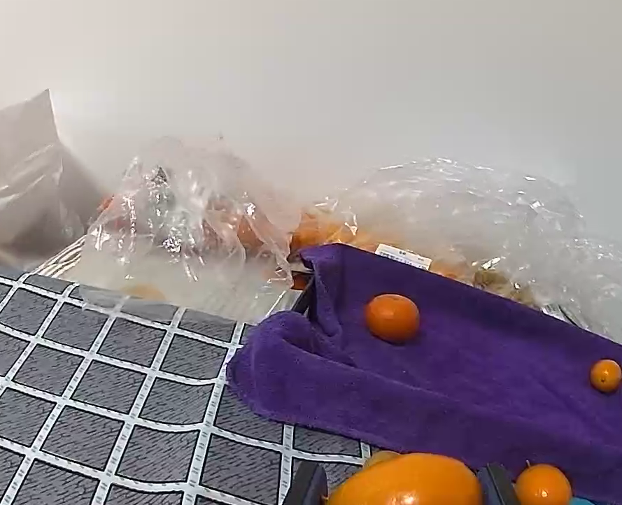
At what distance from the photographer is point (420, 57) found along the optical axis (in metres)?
0.47

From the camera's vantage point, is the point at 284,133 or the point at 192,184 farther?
the point at 284,133

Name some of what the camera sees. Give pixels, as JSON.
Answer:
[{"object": "towel", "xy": [478, 396]}]

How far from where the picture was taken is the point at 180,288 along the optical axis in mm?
310

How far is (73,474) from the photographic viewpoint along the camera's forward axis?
0.503 ft

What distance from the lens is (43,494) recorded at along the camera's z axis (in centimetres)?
13.9

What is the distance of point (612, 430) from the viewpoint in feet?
0.83

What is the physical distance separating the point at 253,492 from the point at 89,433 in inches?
3.44

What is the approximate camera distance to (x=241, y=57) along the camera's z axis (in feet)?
1.62

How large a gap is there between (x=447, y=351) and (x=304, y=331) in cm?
13.8

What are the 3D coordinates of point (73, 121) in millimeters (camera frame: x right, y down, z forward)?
(-344, -206, 532)

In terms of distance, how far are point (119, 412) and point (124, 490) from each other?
0.05 m

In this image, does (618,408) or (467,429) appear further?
(618,408)

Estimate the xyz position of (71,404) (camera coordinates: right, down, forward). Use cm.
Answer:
(-13.0, 6.8, 19.2)

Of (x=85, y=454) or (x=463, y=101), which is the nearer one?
(x=85, y=454)

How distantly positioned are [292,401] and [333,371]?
0.03 metres

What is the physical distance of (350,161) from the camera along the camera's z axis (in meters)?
0.51

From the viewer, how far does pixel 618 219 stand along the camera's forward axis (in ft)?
1.59
